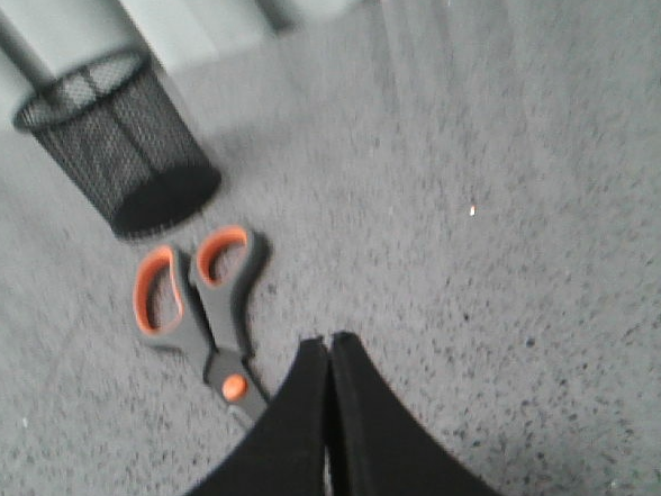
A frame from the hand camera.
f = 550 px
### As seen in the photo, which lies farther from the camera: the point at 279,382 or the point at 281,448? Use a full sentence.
In terms of distance to the camera, between the point at 279,382 and the point at 281,448 the larger belongs to the point at 279,382.

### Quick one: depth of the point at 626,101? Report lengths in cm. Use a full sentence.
The distance from the camera to the point at 626,101 comes out to 28.2 centimetres.

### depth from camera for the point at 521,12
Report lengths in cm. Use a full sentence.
Relative to the camera, the point at 521,12 sits at a depth of 39.5 centimetres.

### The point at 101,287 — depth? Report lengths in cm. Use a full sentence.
The distance from the camera to the point at 101,287 is 34.2 centimetres.

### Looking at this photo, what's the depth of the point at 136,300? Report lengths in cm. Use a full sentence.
From where the picture was taken, the point at 136,300 is about 29.9 centimetres away.

